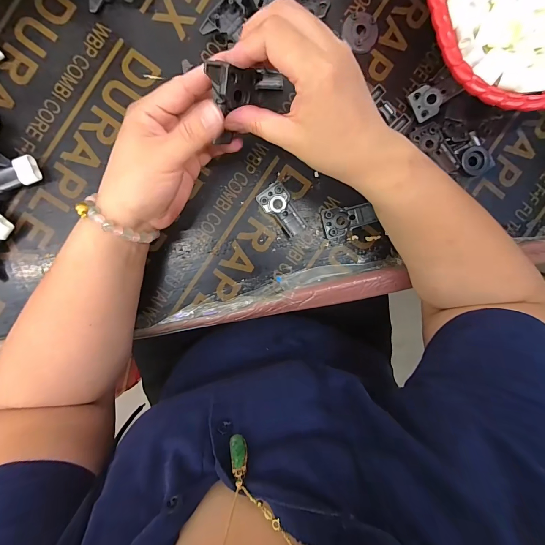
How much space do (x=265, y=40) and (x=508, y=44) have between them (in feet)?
0.807

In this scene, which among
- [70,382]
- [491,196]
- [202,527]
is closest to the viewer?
[202,527]

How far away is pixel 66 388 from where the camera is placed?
280 mm

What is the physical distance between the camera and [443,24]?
0.276 m

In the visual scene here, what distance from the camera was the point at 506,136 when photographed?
0.368 meters

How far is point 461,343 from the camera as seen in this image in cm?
27.5

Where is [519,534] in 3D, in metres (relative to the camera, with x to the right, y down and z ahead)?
(0.130, 0.138, 0.165)

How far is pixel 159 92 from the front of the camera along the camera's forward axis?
0.239m

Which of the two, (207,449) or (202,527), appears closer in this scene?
(202,527)

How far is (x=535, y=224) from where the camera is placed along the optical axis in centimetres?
38.0

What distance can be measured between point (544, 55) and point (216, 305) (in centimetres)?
40.1

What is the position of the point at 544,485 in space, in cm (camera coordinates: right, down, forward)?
(14.9, 11.6, 17.2)

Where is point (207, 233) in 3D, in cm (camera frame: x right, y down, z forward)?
(-7.3, -4.4, 35.2)

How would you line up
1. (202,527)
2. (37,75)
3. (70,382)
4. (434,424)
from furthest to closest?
(37,75)
(70,382)
(434,424)
(202,527)

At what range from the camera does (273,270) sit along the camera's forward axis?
1.192 feet

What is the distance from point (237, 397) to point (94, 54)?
0.370 m

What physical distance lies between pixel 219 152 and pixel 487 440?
0.987 feet

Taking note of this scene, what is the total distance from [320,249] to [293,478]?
0.232m

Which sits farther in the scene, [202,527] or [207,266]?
[207,266]

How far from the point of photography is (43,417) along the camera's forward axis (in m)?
0.284

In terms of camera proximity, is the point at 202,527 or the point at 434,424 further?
the point at 434,424

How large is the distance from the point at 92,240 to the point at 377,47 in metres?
0.355

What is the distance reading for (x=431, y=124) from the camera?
35.0 centimetres
